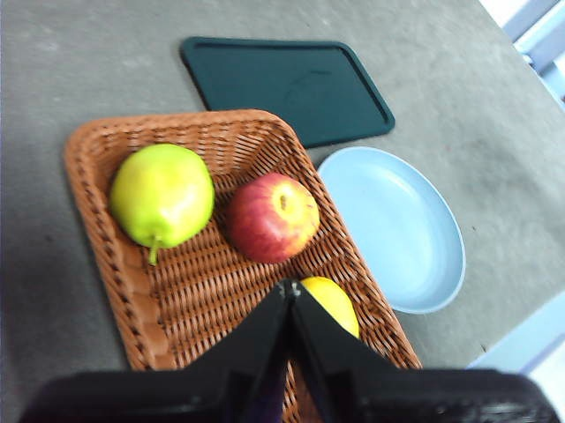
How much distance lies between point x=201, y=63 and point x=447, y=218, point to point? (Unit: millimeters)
347 millimetres
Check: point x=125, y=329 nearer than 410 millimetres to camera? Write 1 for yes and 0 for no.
1
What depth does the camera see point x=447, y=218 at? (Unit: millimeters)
500 millimetres
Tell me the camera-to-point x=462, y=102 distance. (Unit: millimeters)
691 millimetres
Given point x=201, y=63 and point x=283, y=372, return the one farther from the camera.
Point x=201, y=63
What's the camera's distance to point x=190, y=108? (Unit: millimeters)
422 millimetres
